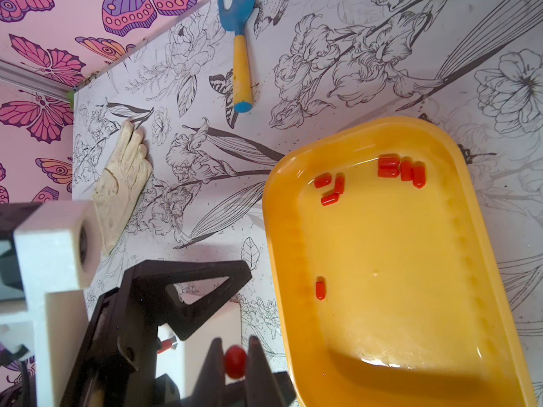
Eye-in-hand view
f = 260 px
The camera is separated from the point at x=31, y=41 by 0.494 m.
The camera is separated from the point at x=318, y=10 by 0.333 m.
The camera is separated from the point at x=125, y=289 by 0.163 m.
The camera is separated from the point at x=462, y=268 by 0.255 m.
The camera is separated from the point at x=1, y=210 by 0.093 m.
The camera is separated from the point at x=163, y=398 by 0.151 m.
